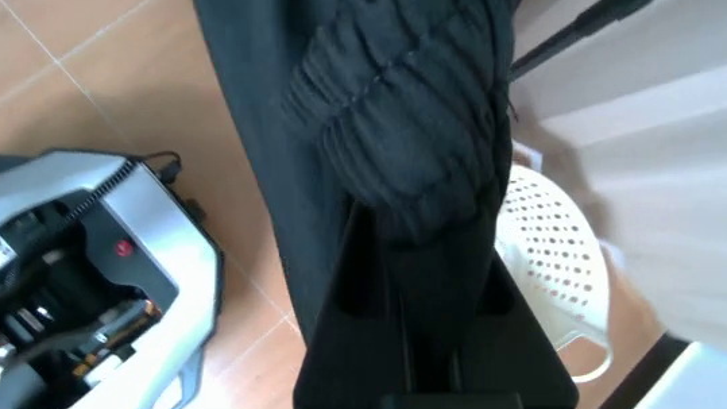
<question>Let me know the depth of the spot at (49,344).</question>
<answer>Its depth is about 77.5 cm.</answer>
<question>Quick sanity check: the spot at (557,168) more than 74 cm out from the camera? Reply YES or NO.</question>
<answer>YES</answer>
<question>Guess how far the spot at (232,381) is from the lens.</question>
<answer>Around 111.1 cm.</answer>
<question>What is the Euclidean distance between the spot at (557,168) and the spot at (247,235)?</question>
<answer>The distance is about 85.4 cm.</answer>
